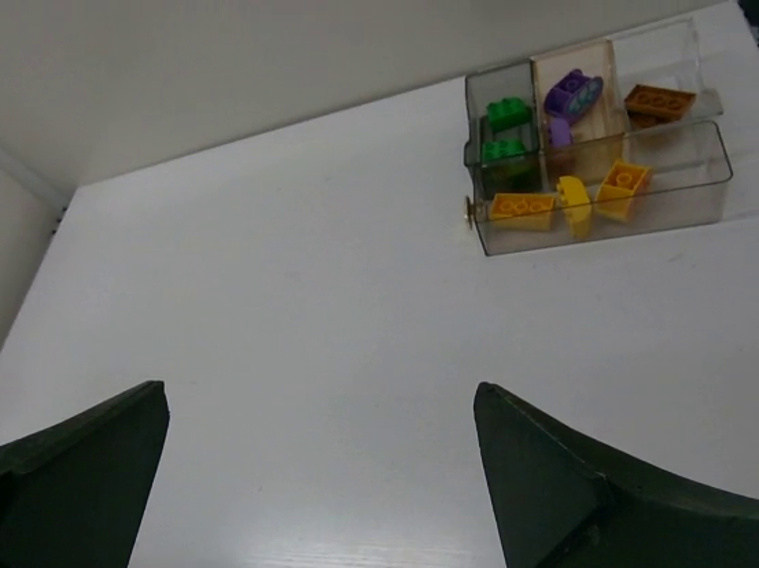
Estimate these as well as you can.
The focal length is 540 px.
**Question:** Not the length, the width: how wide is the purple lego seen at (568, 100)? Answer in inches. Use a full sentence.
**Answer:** The breadth of the purple lego seen at (568, 100) is about 2.4 in.

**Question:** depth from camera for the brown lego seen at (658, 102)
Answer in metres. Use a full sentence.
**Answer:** Looking through the camera, the brown lego seen at (658, 102) is about 0.574 m away.

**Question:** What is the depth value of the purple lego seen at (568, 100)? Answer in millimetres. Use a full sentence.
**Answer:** The camera sees the purple lego seen at (568, 100) at a depth of 613 mm.

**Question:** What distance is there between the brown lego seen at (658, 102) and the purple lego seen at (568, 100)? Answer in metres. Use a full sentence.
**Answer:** The 3D distance between the brown lego seen at (658, 102) and the purple lego seen at (568, 100) comes to 0.091 m.

